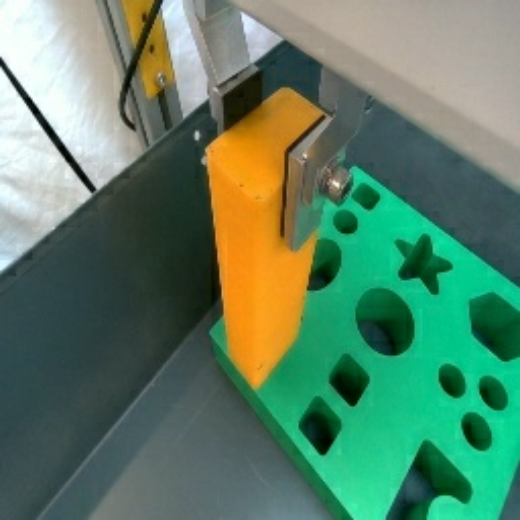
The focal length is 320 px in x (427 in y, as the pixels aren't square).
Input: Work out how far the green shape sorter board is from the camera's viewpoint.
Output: 0.261 meters.
